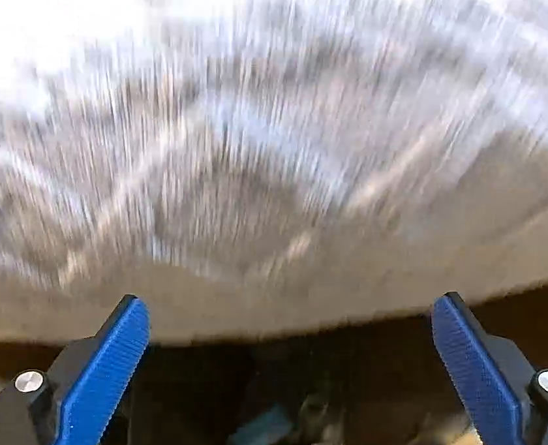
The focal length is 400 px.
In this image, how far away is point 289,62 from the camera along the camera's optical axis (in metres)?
0.118

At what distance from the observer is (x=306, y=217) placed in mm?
133

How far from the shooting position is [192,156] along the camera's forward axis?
12.8 cm

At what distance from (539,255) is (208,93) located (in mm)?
152

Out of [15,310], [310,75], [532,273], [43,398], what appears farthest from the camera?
[15,310]

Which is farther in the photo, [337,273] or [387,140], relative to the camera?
[337,273]

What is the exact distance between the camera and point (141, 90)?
4.99 inches

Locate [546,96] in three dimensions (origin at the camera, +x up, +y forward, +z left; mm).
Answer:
(40, 106, -90)

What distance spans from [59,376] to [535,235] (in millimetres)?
166

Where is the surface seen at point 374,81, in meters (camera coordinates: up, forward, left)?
(0.043, 0.115, -0.031)

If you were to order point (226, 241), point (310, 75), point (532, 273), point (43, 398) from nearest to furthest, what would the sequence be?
point (43, 398), point (310, 75), point (226, 241), point (532, 273)

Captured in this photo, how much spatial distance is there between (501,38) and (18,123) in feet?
0.600

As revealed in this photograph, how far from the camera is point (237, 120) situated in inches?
4.85

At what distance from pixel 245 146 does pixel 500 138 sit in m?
0.083

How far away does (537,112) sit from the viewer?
0.355 feet

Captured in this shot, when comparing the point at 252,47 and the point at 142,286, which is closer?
the point at 252,47

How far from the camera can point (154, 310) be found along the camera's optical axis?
0.576 feet

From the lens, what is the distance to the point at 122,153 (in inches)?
5.18

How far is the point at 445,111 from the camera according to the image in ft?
0.372

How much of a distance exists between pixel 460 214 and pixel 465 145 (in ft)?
0.085

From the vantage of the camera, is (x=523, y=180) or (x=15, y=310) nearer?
(x=523, y=180)

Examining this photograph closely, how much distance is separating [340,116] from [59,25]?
143 millimetres

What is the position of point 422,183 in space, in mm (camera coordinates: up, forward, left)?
(12, 124, -48)
